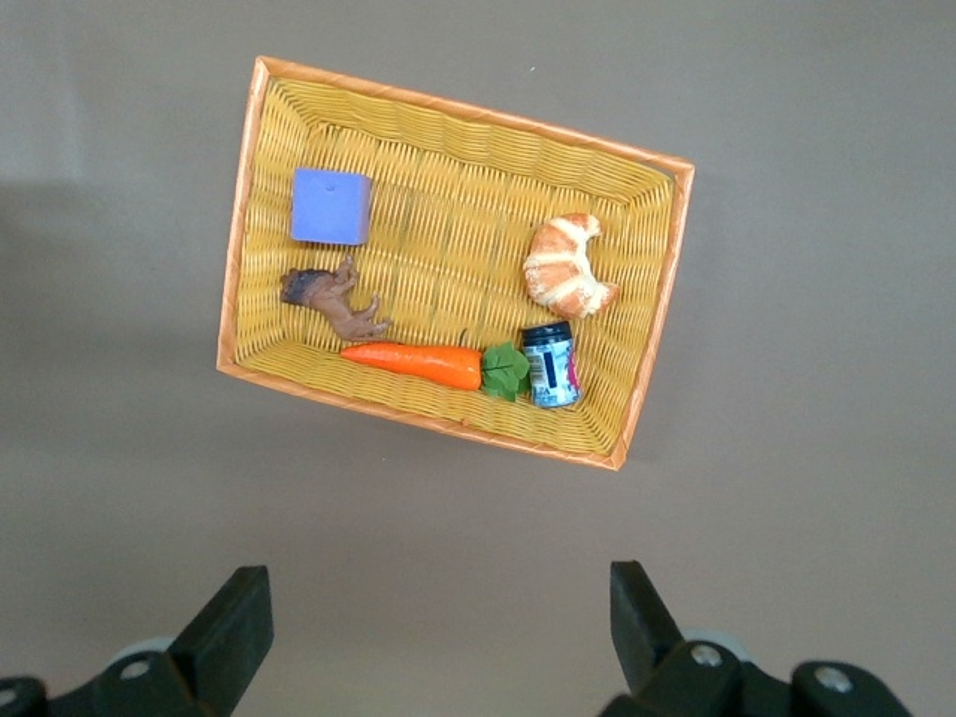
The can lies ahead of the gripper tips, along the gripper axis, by 38 centimeters.
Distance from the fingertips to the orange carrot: 40 centimeters.
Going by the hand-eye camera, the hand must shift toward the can up.
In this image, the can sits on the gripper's right.
